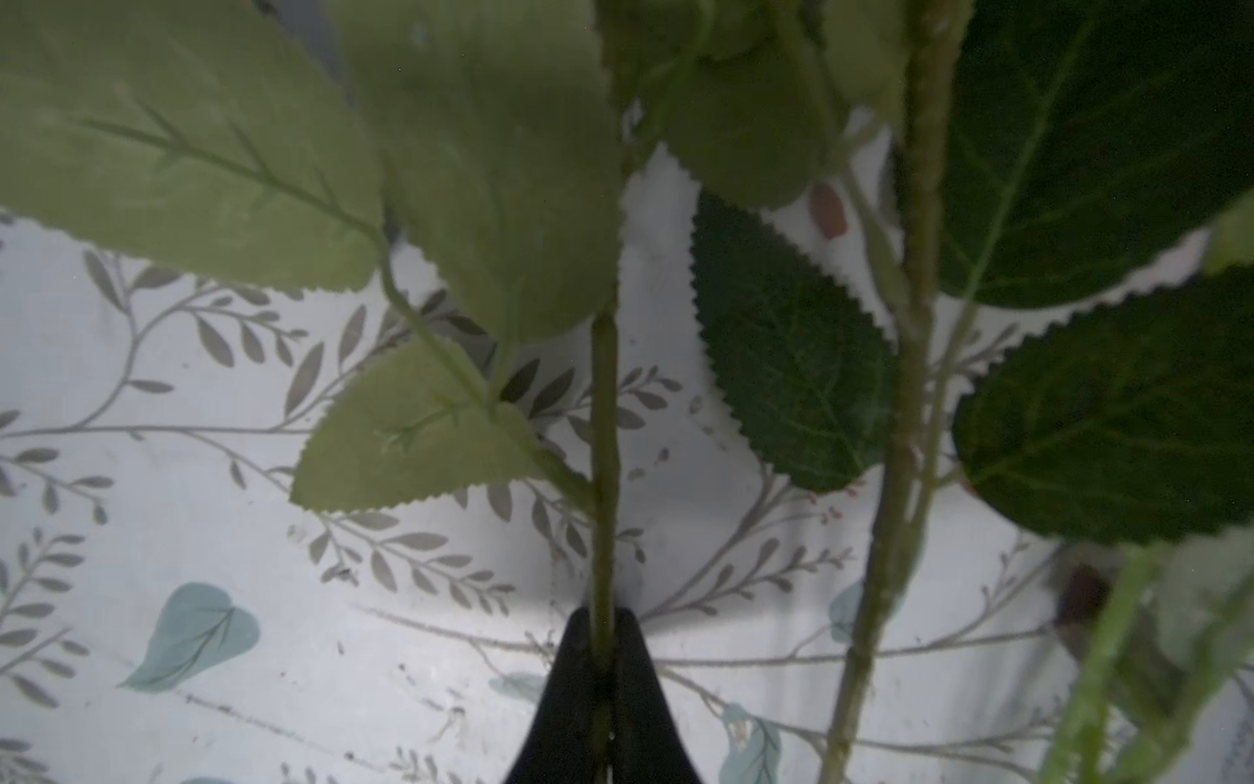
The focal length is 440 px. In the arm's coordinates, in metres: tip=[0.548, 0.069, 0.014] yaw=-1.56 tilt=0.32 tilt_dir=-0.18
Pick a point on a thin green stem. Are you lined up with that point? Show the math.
Thin green stem: pixel (603, 407)
Spot straight below the gripper: (611, 634)
Error right in the image ≈ -0.002 m
Error up in the image ≈ 0.047 m
Image right, in the arm's axes = (cos(yaw), sin(yaw)) = (cos(-1.56), sin(-1.56)) = (0.011, -1.000)
Image up, in the arm's axes = (-sin(yaw), cos(yaw)) = (1.000, 0.011)
Move = error right × image right + error up × image up = -0.002 × (0.011, -1.000) + 0.047 × (1.000, 0.011) = (0.047, 0.003) m
Target = tip + move = (0.548, 0.069) + (0.047, 0.003) = (0.595, 0.072) m
Length of the move = √(0.047² + 0.003²) = 0.047 m
Lined up (within 0.02 m)? 0.047 ≥ 0.02, so no
